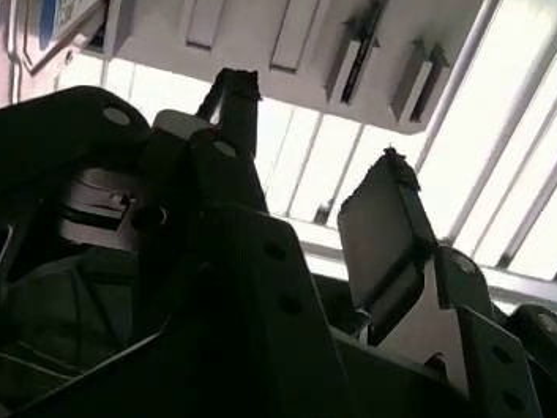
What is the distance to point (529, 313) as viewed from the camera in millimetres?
118

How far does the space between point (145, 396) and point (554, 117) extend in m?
0.318

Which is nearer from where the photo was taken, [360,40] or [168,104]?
[360,40]

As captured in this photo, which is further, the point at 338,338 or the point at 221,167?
the point at 221,167

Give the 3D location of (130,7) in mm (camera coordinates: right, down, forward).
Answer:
(-68, -92, 282)

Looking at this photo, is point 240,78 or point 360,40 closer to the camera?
point 240,78

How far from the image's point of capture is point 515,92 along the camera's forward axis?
1.075 feet

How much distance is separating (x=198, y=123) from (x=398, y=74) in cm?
20.8

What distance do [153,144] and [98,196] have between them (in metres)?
0.015

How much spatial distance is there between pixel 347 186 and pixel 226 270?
0.930ft

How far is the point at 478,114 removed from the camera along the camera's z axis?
0.335 metres

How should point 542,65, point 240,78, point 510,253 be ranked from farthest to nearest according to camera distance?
point 510,253 > point 542,65 > point 240,78

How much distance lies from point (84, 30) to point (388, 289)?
16.9cm

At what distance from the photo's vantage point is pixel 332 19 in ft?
0.976

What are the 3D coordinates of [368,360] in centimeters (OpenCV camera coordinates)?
(1.2, 2.1, 8.8)

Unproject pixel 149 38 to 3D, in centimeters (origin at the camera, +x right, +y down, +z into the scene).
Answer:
(-6.4, -8.4, 30.5)

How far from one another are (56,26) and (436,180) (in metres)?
0.230

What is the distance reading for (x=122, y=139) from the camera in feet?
0.344

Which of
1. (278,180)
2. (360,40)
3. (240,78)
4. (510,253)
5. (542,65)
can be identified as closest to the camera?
(240,78)

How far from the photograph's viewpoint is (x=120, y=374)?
0.233ft

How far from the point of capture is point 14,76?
0.178 metres

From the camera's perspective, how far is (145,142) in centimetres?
11.0

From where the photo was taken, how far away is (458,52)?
0.308 meters
